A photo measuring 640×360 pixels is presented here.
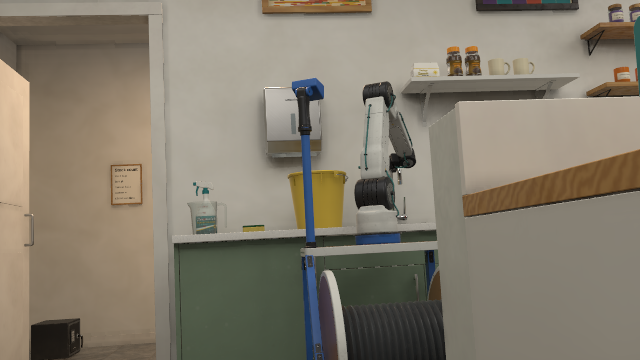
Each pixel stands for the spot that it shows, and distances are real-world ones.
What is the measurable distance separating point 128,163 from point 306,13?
3.316 m

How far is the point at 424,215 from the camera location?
3.160 meters

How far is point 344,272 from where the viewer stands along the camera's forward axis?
2499 millimetres

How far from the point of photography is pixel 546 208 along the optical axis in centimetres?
76.1

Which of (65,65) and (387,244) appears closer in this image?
(387,244)

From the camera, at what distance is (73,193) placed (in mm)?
5798

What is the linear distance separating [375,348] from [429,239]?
89.7 centimetres

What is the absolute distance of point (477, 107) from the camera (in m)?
1.070

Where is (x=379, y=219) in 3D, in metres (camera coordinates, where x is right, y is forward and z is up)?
(0.219, 2.175, -0.145)

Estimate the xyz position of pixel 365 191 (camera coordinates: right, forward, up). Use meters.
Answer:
(0.171, 2.214, -0.043)

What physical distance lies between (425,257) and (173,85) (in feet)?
5.350

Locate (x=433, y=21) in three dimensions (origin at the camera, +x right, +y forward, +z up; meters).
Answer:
(0.633, 3.295, 0.884)

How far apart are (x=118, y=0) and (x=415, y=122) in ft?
5.620

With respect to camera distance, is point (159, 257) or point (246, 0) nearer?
point (159, 257)

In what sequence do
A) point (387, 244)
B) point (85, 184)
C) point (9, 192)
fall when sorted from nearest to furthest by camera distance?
point (387, 244) < point (9, 192) < point (85, 184)

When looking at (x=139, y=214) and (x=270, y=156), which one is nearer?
(x=270, y=156)

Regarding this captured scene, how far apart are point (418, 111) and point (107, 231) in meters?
3.769

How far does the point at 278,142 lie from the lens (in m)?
2.994

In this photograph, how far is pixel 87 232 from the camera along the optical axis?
5768 millimetres

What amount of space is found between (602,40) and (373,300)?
2.108 m

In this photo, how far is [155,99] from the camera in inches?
120.96

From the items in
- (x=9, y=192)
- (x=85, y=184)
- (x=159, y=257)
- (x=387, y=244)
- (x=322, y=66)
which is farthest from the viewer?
(x=85, y=184)

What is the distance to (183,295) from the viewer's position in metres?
2.422
